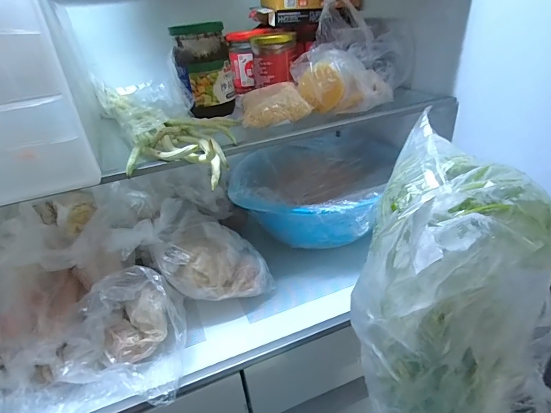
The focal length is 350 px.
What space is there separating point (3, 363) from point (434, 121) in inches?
23.86

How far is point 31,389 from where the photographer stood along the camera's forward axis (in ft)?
1.16

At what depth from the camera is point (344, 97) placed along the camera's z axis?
0.43 meters

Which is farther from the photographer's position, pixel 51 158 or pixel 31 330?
pixel 31 330

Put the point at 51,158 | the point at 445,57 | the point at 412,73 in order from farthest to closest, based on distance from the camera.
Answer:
1. the point at 412,73
2. the point at 445,57
3. the point at 51,158

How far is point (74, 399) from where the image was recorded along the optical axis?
36.1cm

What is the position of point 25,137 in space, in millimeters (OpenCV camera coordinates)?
(-206, -57, 283)

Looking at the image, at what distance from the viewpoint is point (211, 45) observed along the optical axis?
1.465 ft

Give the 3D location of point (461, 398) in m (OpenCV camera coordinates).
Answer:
(0.135, 0.139, 0.253)

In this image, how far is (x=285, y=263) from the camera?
0.57 meters

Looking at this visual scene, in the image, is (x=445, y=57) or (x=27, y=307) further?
(x=445, y=57)

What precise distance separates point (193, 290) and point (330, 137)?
417 millimetres

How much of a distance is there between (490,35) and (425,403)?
0.40 m

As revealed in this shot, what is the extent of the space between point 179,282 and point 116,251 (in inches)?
3.13

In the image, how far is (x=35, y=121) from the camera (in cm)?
28.0

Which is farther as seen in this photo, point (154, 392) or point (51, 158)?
point (154, 392)

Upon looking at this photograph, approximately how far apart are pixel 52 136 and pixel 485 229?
329 millimetres

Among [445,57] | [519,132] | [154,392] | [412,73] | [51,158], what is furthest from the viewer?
[412,73]

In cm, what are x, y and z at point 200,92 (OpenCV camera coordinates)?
(-10.1, -15.3, 46.4)

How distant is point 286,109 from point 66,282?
342mm

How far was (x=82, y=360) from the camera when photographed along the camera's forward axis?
1.252 ft

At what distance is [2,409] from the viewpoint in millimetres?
340

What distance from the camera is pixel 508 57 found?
396mm
